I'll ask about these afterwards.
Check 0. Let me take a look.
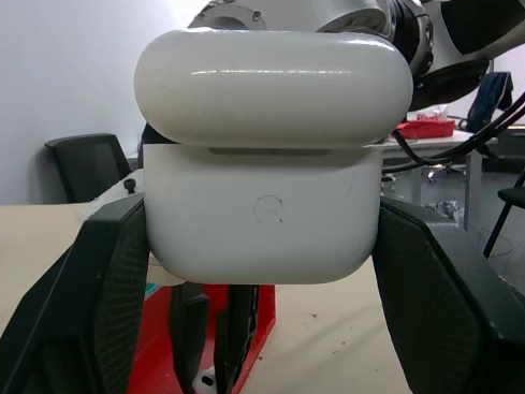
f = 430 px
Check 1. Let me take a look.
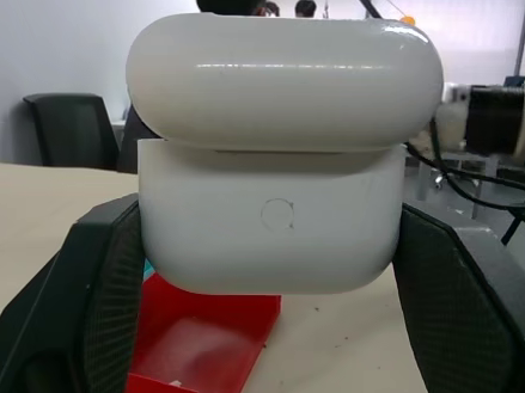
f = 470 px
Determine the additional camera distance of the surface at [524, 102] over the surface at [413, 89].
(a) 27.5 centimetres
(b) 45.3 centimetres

(a) 27.5 centimetres

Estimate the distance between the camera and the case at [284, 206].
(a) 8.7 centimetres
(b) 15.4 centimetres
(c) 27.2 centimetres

(a) 8.7 centimetres

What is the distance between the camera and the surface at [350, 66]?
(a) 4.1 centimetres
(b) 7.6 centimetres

(b) 7.6 centimetres

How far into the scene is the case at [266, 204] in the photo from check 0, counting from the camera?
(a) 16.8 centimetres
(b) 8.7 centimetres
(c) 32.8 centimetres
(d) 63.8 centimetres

(b) 8.7 centimetres

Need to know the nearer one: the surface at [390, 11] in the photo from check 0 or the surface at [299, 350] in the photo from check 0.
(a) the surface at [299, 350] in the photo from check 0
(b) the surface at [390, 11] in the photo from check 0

(b) the surface at [390, 11] in the photo from check 0

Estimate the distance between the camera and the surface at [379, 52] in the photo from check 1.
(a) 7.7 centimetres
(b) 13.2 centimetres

(a) 7.7 centimetres

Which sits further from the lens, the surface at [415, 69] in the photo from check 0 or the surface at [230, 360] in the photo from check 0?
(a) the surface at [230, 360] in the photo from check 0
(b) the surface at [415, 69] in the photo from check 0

(b) the surface at [415, 69] in the photo from check 0

